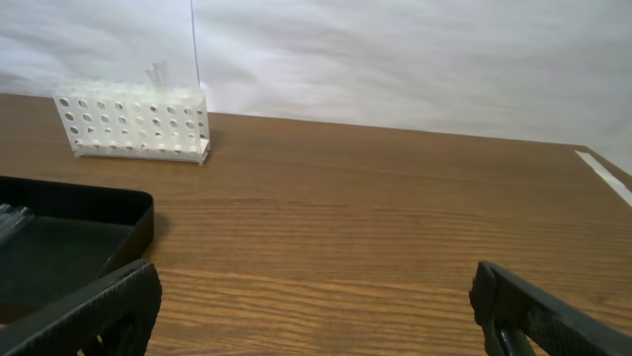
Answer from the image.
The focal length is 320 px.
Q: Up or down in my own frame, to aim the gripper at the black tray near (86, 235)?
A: Down
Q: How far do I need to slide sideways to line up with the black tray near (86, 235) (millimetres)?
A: Left: 237 mm
